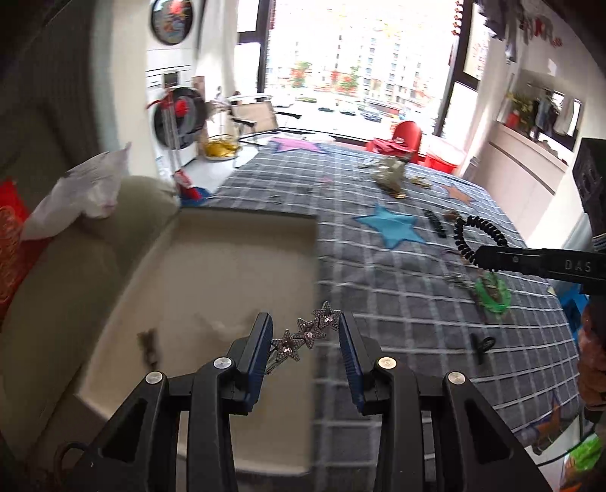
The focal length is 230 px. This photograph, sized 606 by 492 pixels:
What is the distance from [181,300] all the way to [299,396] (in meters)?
0.159

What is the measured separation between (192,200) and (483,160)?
2472 millimetres

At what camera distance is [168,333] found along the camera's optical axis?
20.1 cm

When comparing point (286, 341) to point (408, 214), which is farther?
point (408, 214)

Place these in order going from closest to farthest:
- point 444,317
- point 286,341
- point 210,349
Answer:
point 286,341
point 210,349
point 444,317

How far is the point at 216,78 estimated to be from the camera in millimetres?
1495

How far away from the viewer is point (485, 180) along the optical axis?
5.304ft

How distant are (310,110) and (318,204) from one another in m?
2.029

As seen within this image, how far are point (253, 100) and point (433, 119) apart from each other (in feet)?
5.576

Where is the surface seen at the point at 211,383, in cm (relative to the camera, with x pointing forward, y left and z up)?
(6.6, 3.1, -4.2)

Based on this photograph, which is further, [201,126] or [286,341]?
[201,126]

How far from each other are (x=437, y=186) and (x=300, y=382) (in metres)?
0.597

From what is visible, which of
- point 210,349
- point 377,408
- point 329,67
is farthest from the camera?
point 329,67

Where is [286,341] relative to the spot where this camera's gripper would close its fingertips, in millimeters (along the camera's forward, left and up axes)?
(-11, 10, -9)

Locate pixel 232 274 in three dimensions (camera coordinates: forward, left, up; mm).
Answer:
(265, 85, -19)

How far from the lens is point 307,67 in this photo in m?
1.614

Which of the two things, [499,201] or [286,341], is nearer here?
[286,341]

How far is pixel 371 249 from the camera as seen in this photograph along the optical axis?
1.071 feet

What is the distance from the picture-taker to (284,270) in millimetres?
278

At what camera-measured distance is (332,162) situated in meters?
0.552

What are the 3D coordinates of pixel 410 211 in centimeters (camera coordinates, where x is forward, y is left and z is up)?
(42.2, -20.7, 9.4)

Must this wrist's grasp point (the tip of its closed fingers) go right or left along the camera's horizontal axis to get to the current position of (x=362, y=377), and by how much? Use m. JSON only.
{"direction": "right", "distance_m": 0.021}

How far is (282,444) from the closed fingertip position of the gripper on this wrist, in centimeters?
11.9

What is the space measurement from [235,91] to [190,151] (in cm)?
66.3

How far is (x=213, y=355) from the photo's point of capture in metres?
0.195

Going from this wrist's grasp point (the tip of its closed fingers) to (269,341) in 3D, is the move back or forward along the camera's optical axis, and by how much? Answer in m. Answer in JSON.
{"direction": "back", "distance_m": 0.021}

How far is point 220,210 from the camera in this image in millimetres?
314
